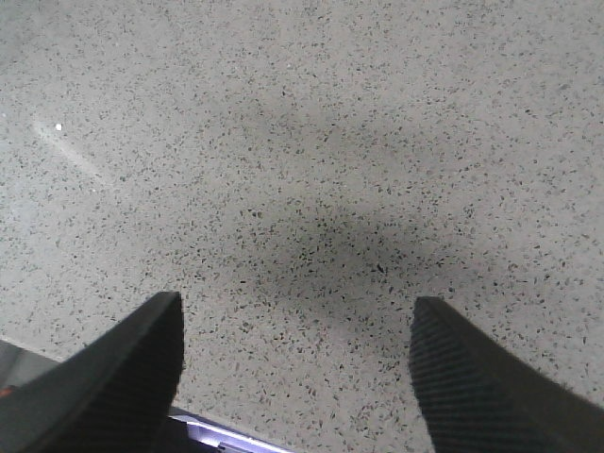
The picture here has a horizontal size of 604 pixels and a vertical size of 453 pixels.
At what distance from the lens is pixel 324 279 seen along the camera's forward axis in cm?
27.1

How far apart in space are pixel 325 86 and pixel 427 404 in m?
0.256

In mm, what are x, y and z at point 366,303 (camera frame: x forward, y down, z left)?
(261, 49, -38)

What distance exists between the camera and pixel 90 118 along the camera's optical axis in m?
0.345

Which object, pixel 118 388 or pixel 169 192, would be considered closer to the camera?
pixel 118 388

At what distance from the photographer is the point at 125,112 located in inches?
13.48

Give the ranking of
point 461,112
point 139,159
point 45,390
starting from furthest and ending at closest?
point 139,159
point 461,112
point 45,390

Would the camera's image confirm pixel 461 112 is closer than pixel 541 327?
No

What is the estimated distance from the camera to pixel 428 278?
0.261 metres

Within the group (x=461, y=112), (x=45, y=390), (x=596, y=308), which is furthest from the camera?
(x=461, y=112)

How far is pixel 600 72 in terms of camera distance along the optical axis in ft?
0.971

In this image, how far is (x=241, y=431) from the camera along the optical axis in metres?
0.247

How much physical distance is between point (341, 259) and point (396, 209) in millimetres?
46

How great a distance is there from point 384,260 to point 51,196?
0.230 meters

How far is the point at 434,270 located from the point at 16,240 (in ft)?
0.889

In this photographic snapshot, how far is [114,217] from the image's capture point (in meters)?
0.309

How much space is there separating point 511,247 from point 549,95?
10.7 centimetres

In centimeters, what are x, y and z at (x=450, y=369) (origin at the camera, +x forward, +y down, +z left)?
(9.5, 3.1, -3.1)

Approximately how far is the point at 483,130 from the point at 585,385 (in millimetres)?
153

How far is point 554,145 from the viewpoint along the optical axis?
28.2 centimetres

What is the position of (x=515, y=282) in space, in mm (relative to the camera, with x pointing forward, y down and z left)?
(254, 36, -118)

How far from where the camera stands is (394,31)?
1.092 ft

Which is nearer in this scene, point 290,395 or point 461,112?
point 290,395
